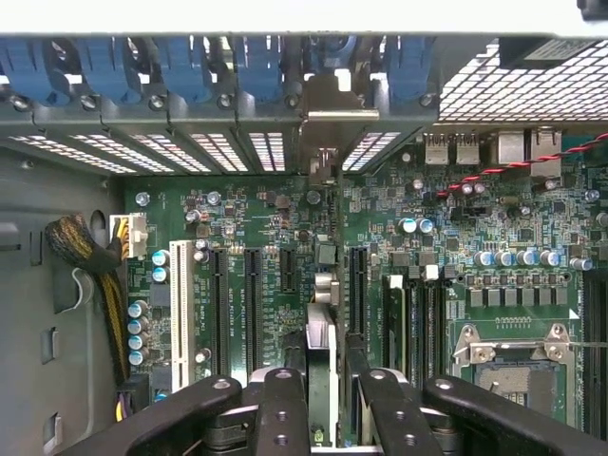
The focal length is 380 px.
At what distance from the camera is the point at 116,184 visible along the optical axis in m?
0.218

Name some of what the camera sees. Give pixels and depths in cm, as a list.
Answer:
- gpu [320,347]: 13.4 cm
- motherboard [237,218]: 22.1 cm

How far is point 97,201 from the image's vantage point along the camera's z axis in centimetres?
20.0

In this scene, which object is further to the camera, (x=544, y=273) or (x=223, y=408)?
(x=544, y=273)

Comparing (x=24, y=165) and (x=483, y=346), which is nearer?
(x=24, y=165)

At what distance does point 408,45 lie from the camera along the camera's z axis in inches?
3.82

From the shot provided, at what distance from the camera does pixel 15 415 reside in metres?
0.142

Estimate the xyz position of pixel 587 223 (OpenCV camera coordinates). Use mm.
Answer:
(175, -5, 228)

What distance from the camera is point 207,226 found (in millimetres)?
220

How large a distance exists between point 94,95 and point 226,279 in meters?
0.130

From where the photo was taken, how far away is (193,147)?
0.482ft

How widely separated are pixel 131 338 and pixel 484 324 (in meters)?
0.208

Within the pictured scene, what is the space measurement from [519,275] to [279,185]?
0.508 feet

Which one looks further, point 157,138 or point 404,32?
point 157,138

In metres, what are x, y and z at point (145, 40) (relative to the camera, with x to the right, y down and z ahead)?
(-0.043, -0.053, 0.102)

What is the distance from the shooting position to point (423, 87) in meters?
0.105

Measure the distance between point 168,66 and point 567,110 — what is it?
0.569ft

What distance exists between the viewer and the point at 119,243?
0.179m
